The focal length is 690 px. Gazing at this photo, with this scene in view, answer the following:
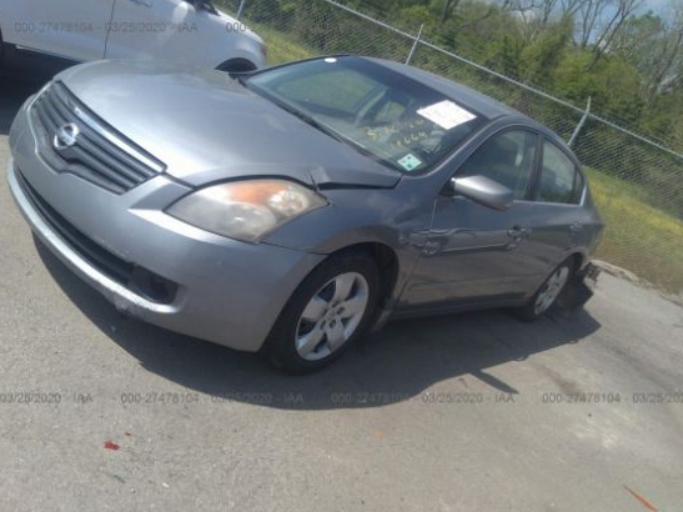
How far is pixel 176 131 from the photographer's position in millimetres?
3170

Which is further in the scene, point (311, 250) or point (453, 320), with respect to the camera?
point (453, 320)

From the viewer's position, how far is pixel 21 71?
5421 mm

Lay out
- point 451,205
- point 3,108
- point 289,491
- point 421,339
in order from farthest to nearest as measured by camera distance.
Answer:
point 3,108 > point 421,339 > point 451,205 > point 289,491

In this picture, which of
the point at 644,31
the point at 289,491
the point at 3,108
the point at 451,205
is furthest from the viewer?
the point at 644,31

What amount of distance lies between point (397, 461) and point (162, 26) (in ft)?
14.9

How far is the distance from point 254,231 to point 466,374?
205 cm

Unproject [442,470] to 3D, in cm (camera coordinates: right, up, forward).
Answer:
(49, -103, 334)

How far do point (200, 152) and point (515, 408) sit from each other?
2.49 meters

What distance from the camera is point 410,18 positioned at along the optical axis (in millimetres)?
28273

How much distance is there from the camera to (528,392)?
4563mm

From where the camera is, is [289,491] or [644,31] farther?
[644,31]

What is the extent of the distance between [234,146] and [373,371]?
1573 mm

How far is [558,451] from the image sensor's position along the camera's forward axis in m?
3.98

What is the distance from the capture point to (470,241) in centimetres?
408

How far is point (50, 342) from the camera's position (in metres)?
3.10

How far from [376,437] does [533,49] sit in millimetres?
33721

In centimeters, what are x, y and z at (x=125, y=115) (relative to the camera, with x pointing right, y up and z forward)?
(-103, 67, 322)

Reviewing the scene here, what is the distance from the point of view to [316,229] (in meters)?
3.07

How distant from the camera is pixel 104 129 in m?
3.15

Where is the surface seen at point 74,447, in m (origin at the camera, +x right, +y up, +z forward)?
(-1.01, -0.72, 2.58)

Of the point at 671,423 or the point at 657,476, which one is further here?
the point at 671,423

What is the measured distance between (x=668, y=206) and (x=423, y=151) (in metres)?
9.21
